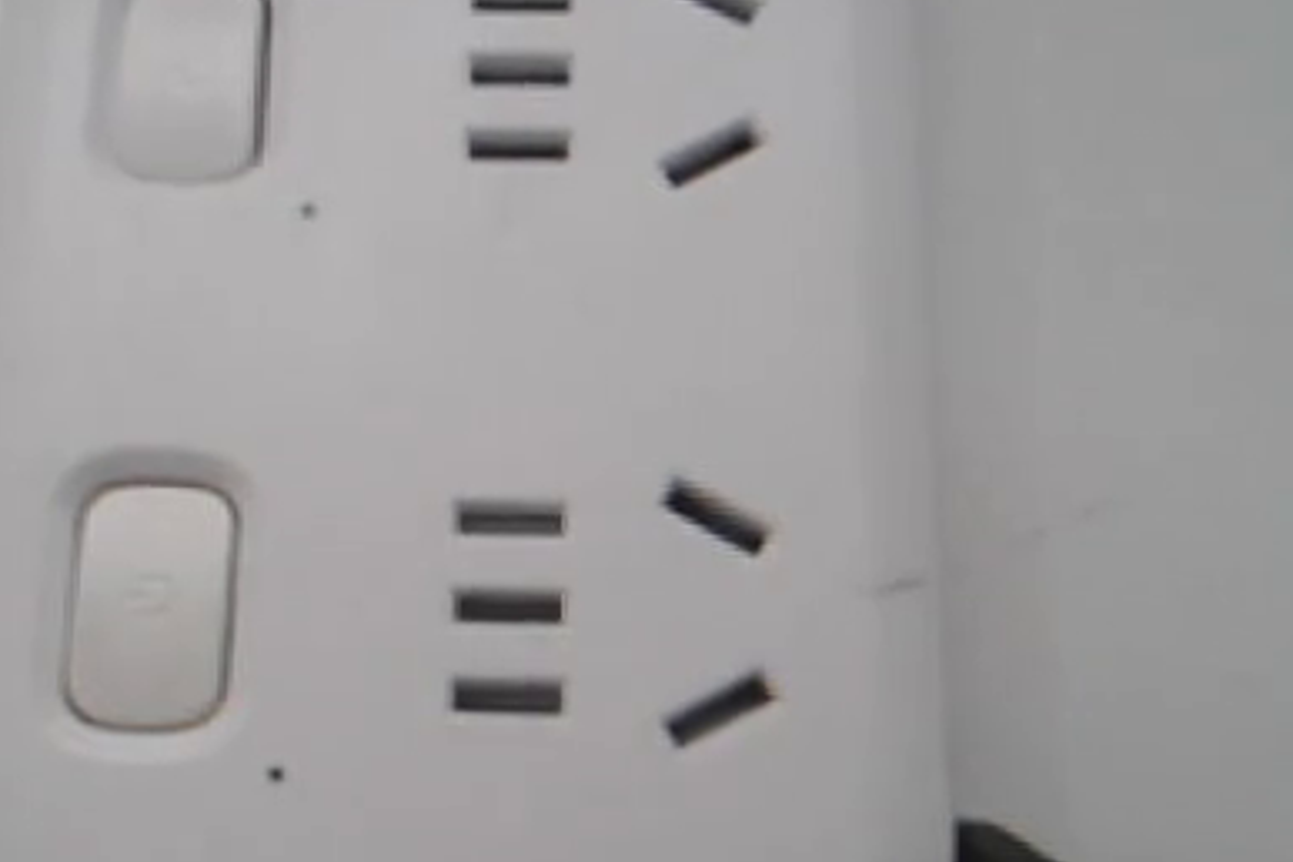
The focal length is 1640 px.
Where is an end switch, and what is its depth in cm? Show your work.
Pixel: (152, 596)
Edge pixels: (141, 731), (159, 485)
Size in the image = sqrt((159 - 141)**2 + (731 - 485)**2) = 247 px
Actual size ~ 1.6 cm
Distance from the camera = focal length * actual size / size in the image = 1640 * 1.6 / 247 = 10.6 cm
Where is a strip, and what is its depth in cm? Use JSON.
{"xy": [422, 349], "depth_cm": 10.5}
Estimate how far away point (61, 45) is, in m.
0.113
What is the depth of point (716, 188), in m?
0.108
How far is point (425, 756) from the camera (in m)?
0.098
